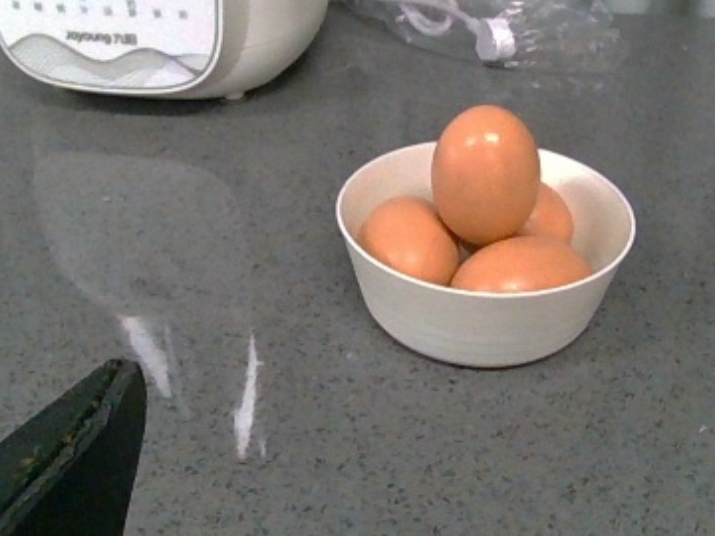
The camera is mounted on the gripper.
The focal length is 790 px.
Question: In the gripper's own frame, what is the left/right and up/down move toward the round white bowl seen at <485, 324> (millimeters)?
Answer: It's 26 millimeters to the right and 108 millimeters down in the gripper's frame.

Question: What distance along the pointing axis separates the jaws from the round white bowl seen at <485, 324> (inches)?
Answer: 5.8 inches ahead.

